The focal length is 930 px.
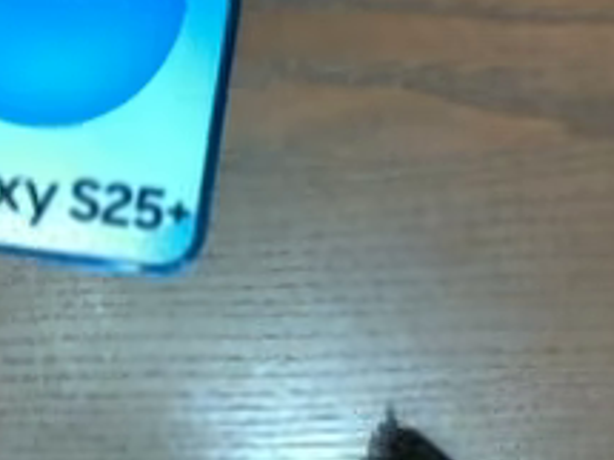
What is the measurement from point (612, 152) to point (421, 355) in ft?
0.19

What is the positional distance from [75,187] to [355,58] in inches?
2.40

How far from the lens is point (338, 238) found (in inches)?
7.83

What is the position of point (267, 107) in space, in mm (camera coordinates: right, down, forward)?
(-8, -25, 188)

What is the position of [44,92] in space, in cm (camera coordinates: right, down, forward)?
(-5.0, -2.6, 17.2)

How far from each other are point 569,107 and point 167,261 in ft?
0.28

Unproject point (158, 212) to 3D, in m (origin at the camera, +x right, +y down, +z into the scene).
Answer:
(-0.030, -0.003, 0.182)

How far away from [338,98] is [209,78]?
0.03 meters

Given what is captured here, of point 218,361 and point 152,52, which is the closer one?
point 152,52

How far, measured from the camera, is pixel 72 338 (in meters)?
0.20

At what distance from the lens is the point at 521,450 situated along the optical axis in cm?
22.1

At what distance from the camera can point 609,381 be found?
0.22m

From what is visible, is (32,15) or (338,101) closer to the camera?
(32,15)

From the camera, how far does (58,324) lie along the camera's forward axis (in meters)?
0.20

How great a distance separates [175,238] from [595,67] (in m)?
0.09

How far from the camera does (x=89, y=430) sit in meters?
0.20

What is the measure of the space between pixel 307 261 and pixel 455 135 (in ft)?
0.13

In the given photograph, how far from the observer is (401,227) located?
0.20 m

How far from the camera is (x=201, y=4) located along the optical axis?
6.71 inches

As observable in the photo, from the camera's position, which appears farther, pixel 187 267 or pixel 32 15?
pixel 187 267

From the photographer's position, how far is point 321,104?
7.44 inches
